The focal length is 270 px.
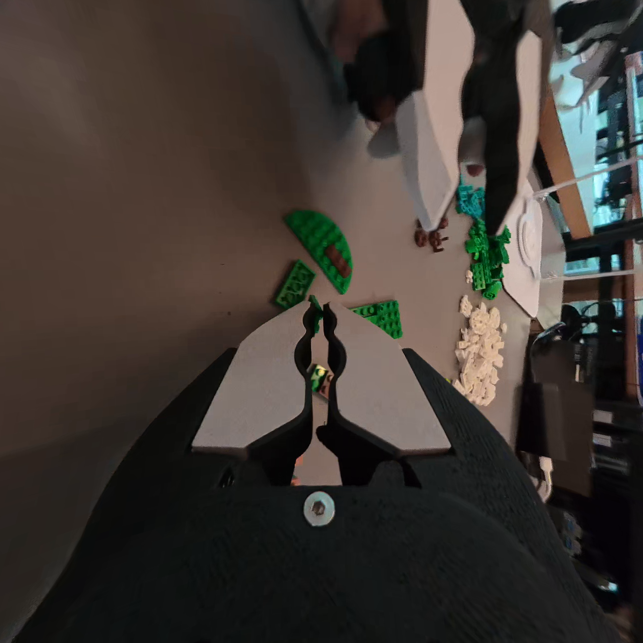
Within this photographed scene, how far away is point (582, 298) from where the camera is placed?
229.1cm

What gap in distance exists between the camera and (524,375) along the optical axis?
427 millimetres

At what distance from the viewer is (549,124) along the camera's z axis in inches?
17.70

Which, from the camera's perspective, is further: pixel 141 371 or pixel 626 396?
pixel 626 396

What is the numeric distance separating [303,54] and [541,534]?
264 mm

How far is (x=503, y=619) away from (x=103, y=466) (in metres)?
0.14

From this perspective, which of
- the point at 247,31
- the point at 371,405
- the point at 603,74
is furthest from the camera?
the point at 603,74

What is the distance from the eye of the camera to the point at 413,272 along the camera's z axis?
25.3cm

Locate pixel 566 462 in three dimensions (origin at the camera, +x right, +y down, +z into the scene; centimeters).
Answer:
(38.7, 22.3, 42.7)

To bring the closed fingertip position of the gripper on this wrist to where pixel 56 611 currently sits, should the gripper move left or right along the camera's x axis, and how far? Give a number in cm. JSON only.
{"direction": "left", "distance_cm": 4.0}

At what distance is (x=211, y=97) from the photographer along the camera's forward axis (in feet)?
0.47

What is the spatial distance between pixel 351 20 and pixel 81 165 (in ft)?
0.52

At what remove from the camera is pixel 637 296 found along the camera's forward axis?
143.4cm

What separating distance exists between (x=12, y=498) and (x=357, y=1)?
0.27 metres

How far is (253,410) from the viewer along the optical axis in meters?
0.07

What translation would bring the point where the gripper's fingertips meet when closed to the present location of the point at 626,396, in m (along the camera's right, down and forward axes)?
(1.408, 0.355, 1.100)

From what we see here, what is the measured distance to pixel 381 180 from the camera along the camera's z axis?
23.0cm

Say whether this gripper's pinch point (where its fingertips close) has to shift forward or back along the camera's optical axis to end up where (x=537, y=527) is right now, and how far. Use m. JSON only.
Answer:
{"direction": "back", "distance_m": 0.094}

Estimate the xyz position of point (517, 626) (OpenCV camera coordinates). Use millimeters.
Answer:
(27, 43, 38)

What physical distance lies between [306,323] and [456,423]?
0.216ft

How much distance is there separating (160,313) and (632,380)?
1.85 meters

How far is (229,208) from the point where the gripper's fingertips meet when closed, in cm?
7.4

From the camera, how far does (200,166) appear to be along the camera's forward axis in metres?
0.14

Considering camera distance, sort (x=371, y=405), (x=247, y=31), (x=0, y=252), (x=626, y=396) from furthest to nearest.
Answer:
(x=626, y=396)
(x=247, y=31)
(x=0, y=252)
(x=371, y=405)

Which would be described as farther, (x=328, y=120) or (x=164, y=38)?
(x=328, y=120)

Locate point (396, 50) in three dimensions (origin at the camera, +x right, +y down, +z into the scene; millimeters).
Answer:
(31, -114, 114)

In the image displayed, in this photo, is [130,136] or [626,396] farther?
[626,396]
